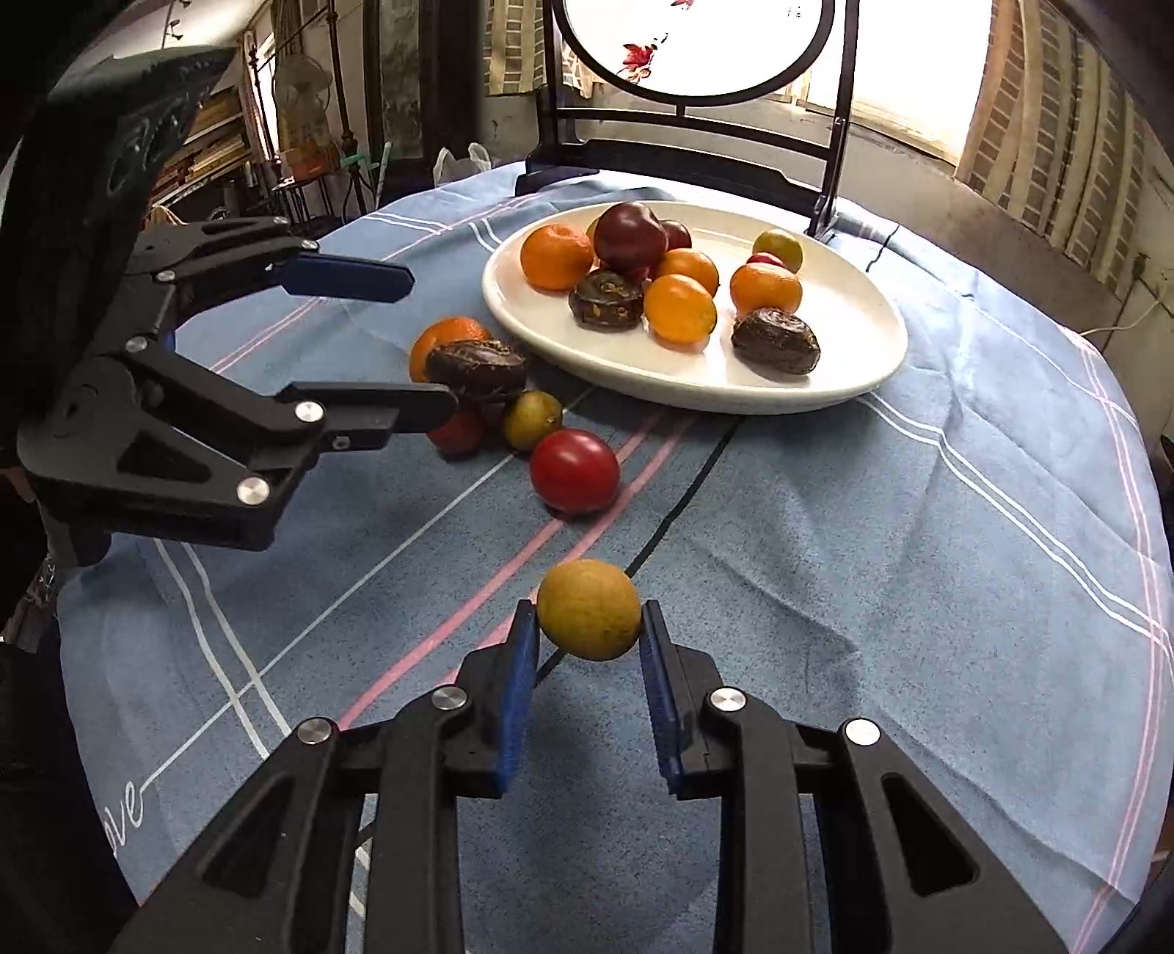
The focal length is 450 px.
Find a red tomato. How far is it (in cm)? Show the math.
Location: (572, 465)
Edges: (530, 471), (619, 471)
Size in pixels = 619 - 530 = 89 px
Physical size ≈ 3.2 cm
Depth = focal length * physical size / size in pixels = 450 * 3.2 / 89 = 16.2 cm
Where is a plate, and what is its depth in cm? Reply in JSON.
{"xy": [858, 326], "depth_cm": 23.2}
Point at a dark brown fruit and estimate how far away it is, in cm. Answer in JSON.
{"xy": [776, 339], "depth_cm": 19.4}
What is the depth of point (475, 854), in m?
0.096
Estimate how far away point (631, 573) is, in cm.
15.6
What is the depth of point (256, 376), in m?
0.231
